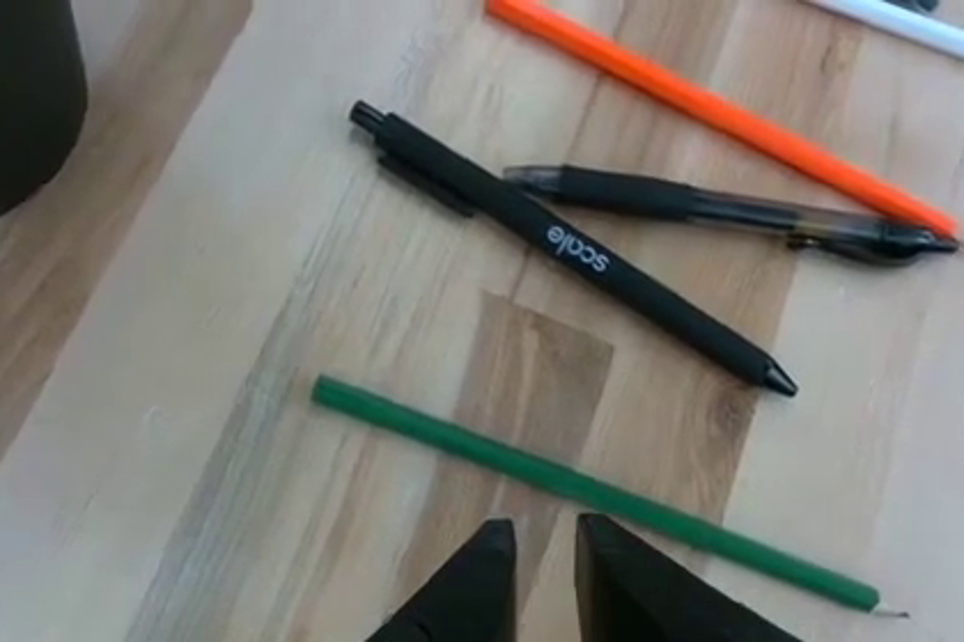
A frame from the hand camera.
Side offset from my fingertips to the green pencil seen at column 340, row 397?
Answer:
4cm left
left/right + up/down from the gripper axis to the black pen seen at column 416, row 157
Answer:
3cm left / 5cm up
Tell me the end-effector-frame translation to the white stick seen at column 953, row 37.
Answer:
15cm right / 9cm up / 18cm forward
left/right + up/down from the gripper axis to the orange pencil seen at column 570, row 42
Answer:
2cm right / 9cm up
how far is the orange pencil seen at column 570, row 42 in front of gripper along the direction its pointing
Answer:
15cm
